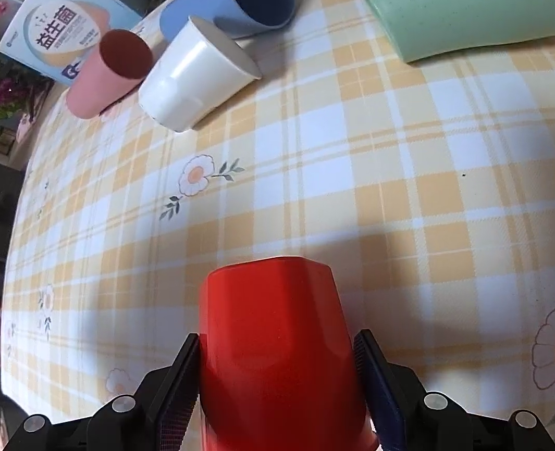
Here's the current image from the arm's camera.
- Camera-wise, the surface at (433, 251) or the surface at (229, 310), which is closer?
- The surface at (229, 310)
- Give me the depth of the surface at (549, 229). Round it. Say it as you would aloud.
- Ten centimetres
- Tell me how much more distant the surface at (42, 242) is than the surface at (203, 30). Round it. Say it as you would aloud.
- Seventeen centimetres
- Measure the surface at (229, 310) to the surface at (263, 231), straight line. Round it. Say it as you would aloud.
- Eight centimetres
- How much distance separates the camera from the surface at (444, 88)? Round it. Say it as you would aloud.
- Fourteen centimetres
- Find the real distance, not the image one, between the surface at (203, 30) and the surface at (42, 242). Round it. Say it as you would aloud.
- Thirty-four centimetres
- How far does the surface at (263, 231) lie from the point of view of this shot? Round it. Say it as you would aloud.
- Seventeen centimetres
